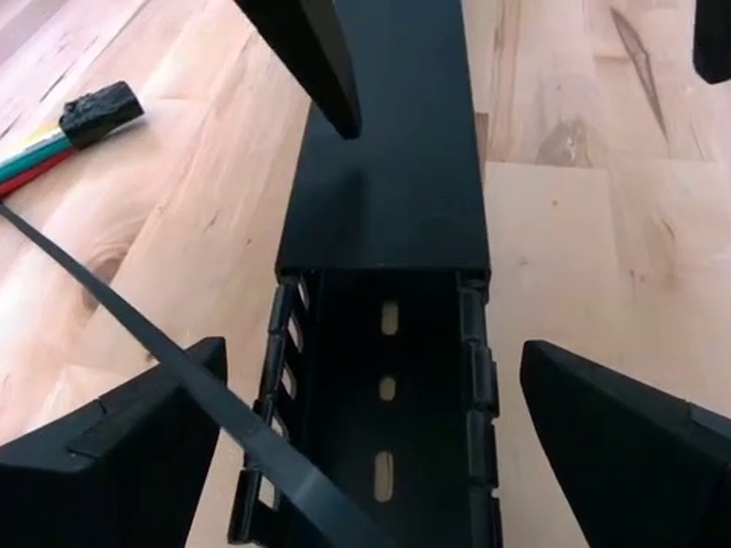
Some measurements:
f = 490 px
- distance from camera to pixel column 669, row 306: 16.0 centimetres
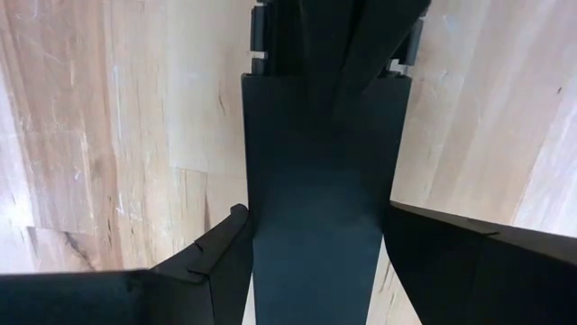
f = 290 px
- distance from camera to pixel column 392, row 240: 10.0 centimetres
